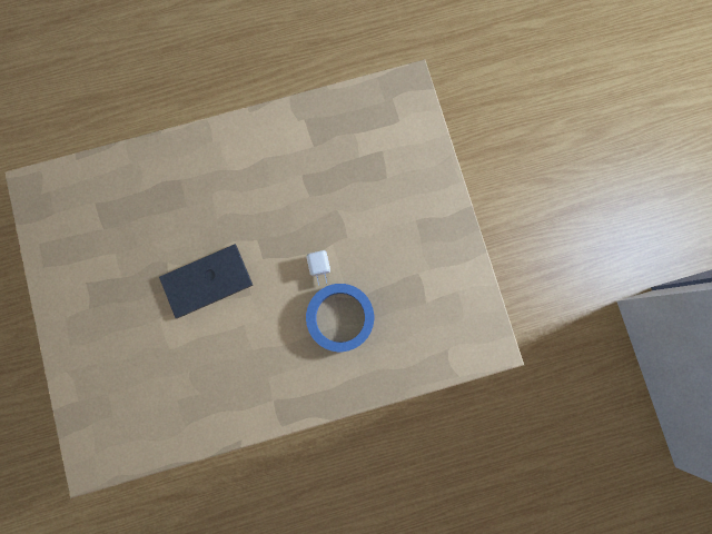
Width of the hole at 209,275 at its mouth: 0.017 m
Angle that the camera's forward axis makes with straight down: 8°
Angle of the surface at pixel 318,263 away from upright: 89°
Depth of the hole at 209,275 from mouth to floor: 0.003 m
